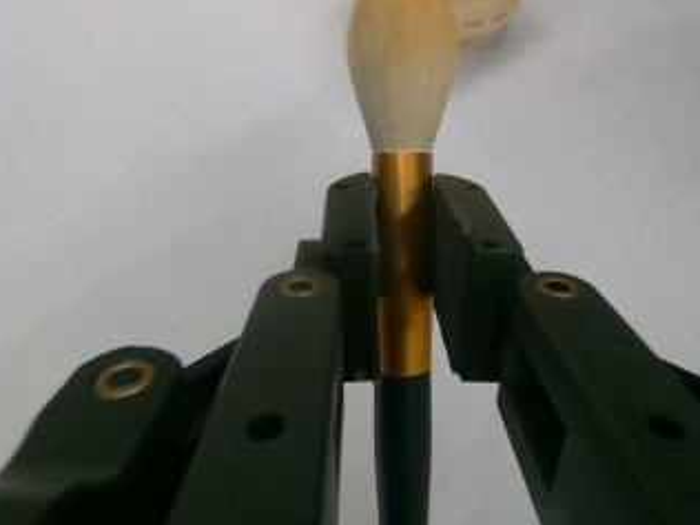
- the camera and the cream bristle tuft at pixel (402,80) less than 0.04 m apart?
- Nope
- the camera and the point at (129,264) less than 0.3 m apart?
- Yep
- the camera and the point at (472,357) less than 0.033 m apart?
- Nope
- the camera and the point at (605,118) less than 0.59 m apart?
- Yep
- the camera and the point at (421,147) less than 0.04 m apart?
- Nope
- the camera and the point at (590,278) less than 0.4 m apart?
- Yep
